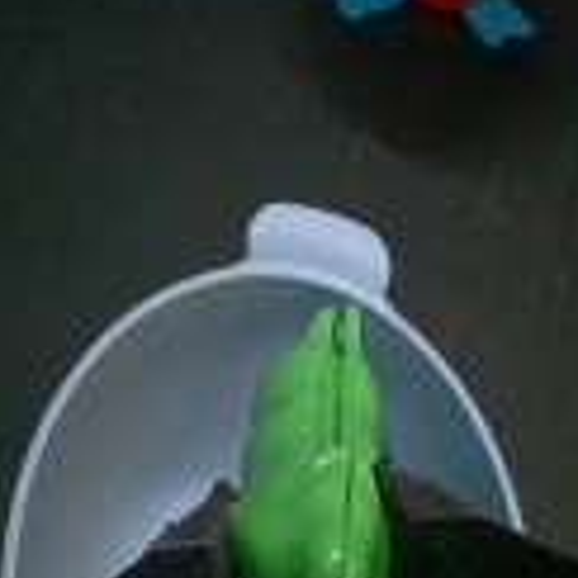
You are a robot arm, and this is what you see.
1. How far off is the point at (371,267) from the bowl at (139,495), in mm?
78 mm.
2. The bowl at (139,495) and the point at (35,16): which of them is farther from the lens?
The point at (35,16).
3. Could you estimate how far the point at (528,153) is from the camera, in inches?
12.0 in.
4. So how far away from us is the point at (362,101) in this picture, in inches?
12.1 in.
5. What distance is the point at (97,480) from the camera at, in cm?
18.4 cm.
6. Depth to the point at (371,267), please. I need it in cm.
20.0 cm.
